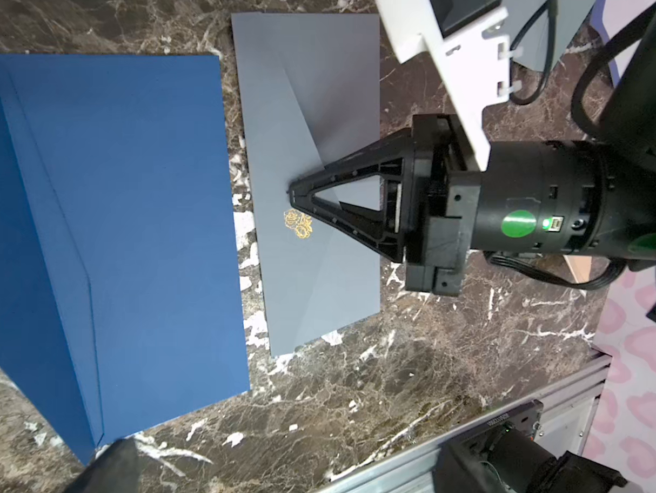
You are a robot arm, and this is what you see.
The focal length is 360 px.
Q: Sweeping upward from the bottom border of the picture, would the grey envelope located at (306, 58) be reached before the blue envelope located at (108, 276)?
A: No
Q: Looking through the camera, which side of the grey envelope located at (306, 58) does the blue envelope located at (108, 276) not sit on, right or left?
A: Right
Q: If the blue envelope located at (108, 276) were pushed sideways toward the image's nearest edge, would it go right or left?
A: Left
